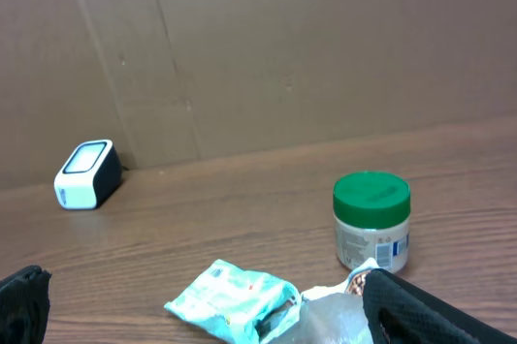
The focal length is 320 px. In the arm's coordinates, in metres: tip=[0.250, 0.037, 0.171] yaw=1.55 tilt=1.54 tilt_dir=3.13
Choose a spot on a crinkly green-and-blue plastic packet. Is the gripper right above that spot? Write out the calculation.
Crinkly green-and-blue plastic packet: pixel (230, 299)
Spot straight below the gripper: below the image
Error right in the image ≈ -0.022 m
Error up in the image ≈ 0.130 m
Image right, in the arm's axes = (cos(yaw), sin(yaw)) = (cos(1.55), sin(1.55)) = (0.021, 1.000)
Image up, in the arm's axes = (-sin(yaw), cos(yaw)) = (-1.000, 0.021)
Move = error right · image right + error up · image up = -0.022 · (0.021, 1.000) + 0.130 · (-1.000, 0.021) = (-0.130, -0.019) m
Goal = tip + move = (0.250, 0.037) + (-0.130, -0.019) = (0.120, 0.018) m
Length of the move = √((-0.130)² + (-0.019)²) = 0.131 m
Lined up (within 0.02 m)? 0.131 ≥ 0.02, so no
